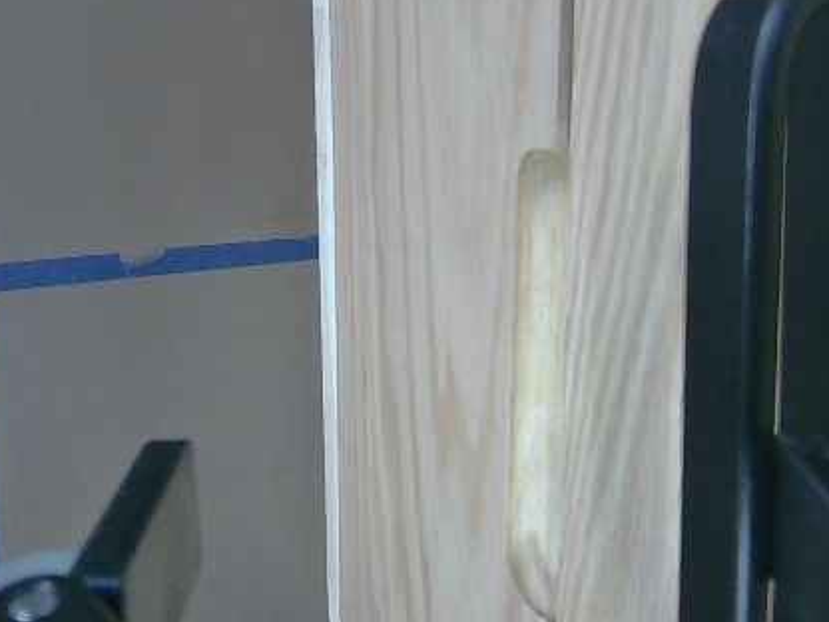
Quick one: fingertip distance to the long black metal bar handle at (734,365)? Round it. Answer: 5 cm
